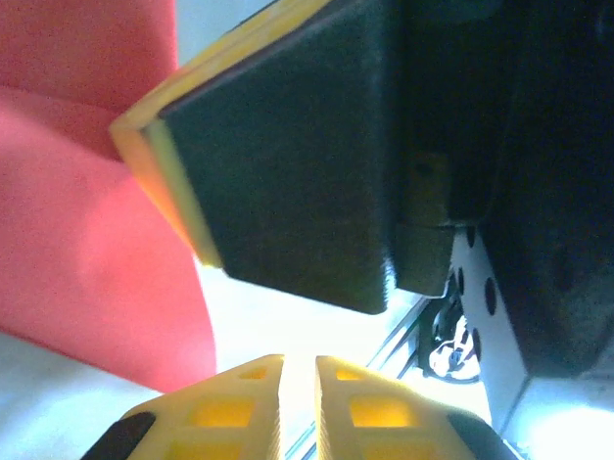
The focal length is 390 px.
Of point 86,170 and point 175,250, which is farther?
point 175,250

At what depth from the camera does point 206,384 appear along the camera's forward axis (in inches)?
2.91

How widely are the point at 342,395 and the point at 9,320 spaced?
0.07m

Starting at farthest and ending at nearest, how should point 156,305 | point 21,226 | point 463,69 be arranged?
point 156,305
point 21,226
point 463,69

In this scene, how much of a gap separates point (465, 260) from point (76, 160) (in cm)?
8.7

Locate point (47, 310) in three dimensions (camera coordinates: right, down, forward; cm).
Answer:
(-6.0, 1.9, 8.6)

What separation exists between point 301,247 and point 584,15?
50mm

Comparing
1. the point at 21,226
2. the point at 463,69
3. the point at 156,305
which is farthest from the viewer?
the point at 156,305

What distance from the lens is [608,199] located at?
4.2cm

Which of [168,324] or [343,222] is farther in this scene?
[168,324]

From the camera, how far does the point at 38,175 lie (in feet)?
0.26

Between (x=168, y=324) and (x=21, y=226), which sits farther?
(x=168, y=324)

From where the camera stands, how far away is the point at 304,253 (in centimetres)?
7.1

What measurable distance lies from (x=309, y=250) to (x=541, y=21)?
0.152 ft

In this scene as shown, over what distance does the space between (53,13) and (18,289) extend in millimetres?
58

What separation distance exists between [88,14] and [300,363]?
14.9 cm

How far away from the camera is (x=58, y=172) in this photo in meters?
0.08

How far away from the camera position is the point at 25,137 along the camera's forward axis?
0.08m

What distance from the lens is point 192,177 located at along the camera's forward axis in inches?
2.48

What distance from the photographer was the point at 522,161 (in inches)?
2.26

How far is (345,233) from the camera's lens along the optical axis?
6.6 cm

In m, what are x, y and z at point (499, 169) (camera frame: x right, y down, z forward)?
(0.030, -0.009, 0.061)

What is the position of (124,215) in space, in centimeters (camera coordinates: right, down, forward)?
(-4.6, -0.4, 9.6)
